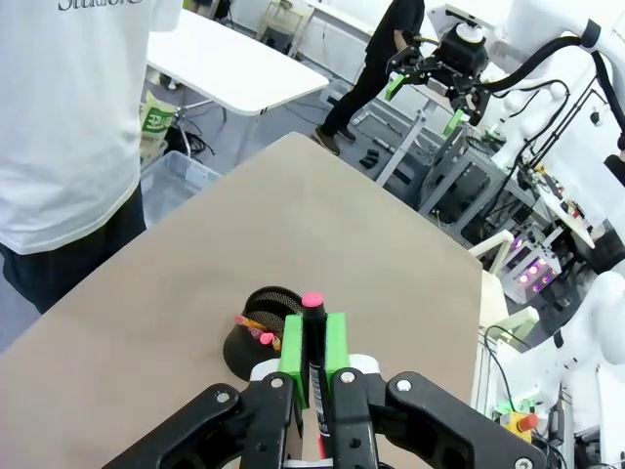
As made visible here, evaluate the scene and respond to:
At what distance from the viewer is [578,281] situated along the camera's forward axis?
3001 mm

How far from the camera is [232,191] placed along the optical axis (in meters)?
0.626

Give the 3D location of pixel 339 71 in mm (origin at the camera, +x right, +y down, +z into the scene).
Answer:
(285, -2011, 3890)

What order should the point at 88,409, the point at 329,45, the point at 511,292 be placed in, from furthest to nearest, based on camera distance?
1. the point at 329,45
2. the point at 511,292
3. the point at 88,409

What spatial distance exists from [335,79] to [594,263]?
3.432 metres

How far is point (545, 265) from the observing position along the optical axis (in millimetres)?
2342

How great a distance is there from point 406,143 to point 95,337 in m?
2.271

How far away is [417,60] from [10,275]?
2.667 feet

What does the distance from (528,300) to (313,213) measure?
2791 millimetres

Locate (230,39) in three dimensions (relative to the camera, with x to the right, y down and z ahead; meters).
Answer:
(-0.331, -0.791, 1.214)

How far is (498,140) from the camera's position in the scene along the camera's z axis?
2.551m

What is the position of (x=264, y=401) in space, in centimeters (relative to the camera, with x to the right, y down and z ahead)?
(-1.6, 5.1, 10.6)

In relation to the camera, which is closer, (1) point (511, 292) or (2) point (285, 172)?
(2) point (285, 172)

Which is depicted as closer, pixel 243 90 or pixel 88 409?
pixel 88 409

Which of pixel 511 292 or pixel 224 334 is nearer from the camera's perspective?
pixel 224 334

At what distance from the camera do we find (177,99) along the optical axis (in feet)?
7.959

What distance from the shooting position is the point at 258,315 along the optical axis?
0.402 meters

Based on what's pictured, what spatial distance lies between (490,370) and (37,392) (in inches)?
37.28

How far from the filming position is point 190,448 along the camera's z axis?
9.5 cm

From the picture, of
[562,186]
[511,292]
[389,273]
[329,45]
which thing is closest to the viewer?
[389,273]

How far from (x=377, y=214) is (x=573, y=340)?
551 mm

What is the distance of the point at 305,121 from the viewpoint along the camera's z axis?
3.130 m

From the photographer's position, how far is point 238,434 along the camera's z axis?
0.352 feet
